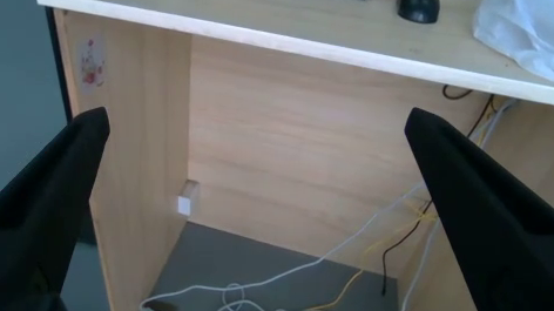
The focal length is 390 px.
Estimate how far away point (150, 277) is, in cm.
115.6
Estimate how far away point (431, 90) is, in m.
0.89
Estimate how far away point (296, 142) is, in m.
1.07
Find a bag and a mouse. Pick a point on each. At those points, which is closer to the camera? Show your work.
Bag: at (541, 17), depth ≈ 40.5 cm
Mouse: at (418, 4), depth ≈ 50.8 cm
Depths: 40.5 < 50.8
Closer to the camera: bag
